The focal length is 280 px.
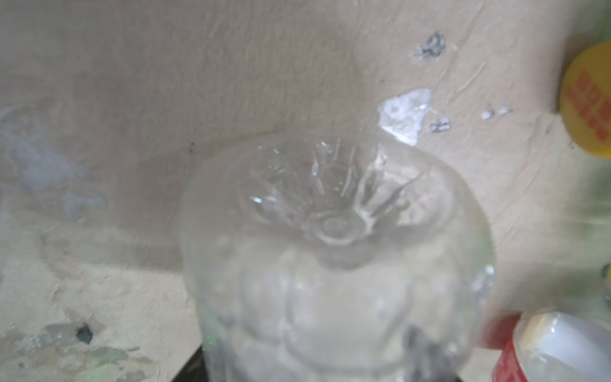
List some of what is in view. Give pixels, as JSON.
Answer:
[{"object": "clear bottle", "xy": [333, 273]}]

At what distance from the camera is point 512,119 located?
88 millimetres

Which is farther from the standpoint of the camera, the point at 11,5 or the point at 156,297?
the point at 156,297

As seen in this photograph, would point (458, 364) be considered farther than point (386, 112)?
Yes

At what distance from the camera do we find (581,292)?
0.135 m

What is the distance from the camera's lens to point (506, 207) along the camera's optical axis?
4.15 inches

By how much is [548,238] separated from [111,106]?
6.51 inches

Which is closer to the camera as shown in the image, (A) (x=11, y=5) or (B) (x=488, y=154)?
(A) (x=11, y=5)

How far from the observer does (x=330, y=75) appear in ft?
0.255

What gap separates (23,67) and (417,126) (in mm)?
109

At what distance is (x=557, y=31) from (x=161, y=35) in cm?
10.9

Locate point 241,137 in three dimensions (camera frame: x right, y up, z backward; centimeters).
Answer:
(-1.9, 1.5, -8.5)

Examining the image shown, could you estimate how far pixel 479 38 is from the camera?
0.075 m

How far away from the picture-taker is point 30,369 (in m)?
0.132

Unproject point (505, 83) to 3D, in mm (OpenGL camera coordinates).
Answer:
(61, 31, -82)

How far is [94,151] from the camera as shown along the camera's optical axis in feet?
0.277

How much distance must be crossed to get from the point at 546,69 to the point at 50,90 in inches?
5.55

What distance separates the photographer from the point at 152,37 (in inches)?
2.79
